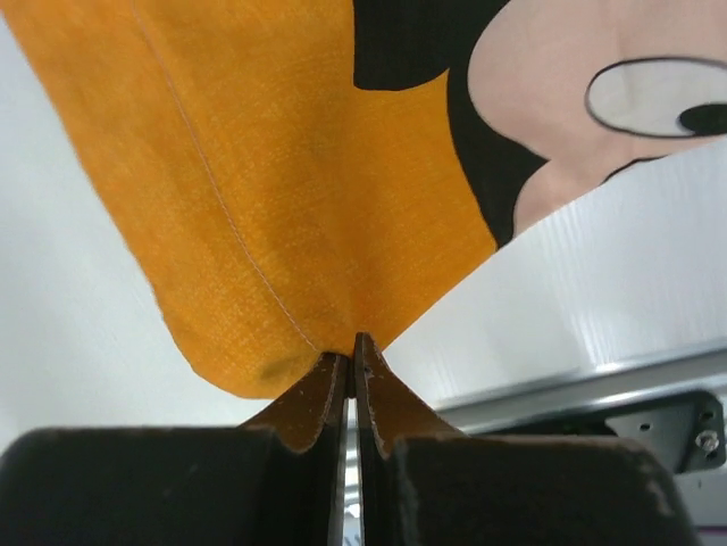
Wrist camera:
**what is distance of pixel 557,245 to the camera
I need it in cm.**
26.7 cm

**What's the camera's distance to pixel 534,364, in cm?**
30.7 cm

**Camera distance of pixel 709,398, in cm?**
30.2 cm

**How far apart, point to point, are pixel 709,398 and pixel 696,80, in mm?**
213 mm

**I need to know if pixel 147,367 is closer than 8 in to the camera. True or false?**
false

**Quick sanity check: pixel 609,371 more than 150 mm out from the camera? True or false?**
true

